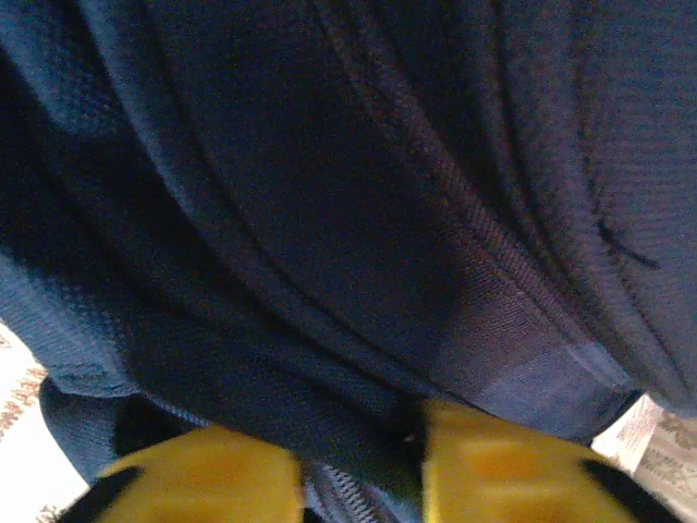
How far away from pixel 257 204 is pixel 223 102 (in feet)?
0.064

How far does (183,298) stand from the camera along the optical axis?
8.1cm

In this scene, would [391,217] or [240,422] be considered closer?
[240,422]

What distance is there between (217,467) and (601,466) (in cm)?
5.7

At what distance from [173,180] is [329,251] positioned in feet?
0.116

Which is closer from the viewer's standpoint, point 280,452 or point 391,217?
point 280,452

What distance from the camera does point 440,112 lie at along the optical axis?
0.088m

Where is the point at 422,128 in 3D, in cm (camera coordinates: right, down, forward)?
(1.5, -2.8, 8.9)

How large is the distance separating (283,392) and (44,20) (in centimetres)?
7.1

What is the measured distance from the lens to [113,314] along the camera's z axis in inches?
2.92

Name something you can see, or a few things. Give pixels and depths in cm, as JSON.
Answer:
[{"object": "backpack", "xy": [327, 218], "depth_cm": 9.3}]

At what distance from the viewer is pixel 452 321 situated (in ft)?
0.367

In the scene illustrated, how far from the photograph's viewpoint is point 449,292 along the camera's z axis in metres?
0.109

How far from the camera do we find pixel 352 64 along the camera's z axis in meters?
0.081

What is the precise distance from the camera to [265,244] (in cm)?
8.7

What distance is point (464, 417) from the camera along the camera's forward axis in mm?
79

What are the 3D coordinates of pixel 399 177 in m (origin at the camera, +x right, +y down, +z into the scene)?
(0.010, -0.019, 0.094)
